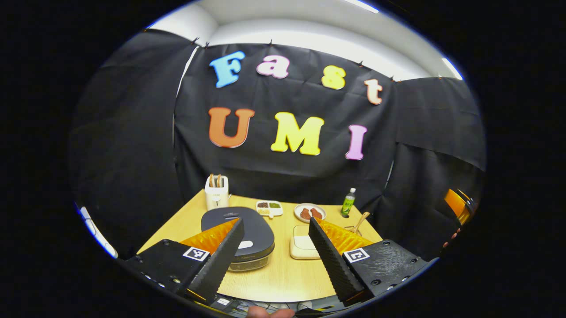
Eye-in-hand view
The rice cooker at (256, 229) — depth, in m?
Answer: 0.344 m
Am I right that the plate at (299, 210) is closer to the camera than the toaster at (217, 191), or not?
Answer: no
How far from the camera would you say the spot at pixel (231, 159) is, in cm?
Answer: 90.0 cm
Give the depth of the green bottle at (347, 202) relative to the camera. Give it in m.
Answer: 0.703 m
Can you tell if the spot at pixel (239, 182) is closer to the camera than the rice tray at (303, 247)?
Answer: no
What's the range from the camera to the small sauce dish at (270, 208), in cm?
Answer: 73.2 cm
